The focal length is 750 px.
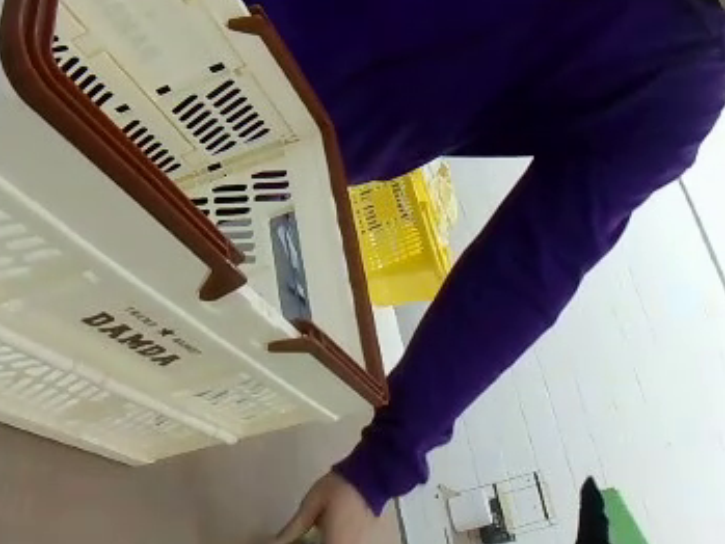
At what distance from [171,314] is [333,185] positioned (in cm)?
28.2

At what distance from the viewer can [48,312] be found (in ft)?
1.020

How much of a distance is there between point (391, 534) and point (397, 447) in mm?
539

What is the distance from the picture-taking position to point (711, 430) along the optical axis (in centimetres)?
398.8

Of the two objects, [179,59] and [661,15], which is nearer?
[179,59]

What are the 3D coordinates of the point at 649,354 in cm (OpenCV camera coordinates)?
(170.9, 46.7, 423.6)

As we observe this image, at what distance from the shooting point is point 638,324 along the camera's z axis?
14.098 feet

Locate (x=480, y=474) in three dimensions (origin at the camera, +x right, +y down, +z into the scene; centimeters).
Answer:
(73.9, 124.3, 449.0)

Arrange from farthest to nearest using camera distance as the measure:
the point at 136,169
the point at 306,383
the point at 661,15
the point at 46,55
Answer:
the point at 661,15, the point at 306,383, the point at 136,169, the point at 46,55

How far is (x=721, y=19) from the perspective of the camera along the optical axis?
68.4 centimetres

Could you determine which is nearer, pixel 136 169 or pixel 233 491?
pixel 136 169

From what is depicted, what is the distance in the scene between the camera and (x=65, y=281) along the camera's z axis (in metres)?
0.289

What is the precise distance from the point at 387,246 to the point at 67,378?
46.08 inches

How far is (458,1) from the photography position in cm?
69.0

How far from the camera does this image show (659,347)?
422.4cm

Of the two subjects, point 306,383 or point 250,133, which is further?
point 250,133

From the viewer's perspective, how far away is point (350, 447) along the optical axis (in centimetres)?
110.1

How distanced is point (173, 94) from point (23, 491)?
306 millimetres

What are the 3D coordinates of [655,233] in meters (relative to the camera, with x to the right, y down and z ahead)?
(1.793, -0.255, 4.374)

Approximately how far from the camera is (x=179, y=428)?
1.572ft

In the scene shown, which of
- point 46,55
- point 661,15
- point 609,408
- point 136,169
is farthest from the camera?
point 609,408

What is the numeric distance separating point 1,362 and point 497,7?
56.0 cm

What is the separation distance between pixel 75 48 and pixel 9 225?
0.921 feet
